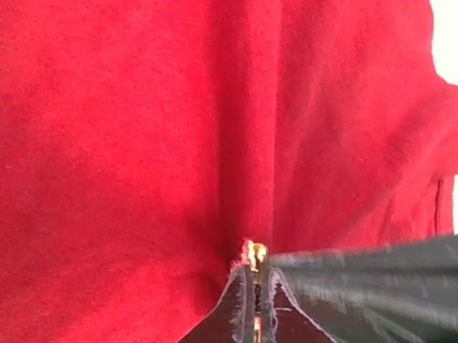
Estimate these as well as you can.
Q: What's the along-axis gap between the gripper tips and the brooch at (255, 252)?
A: 16 mm
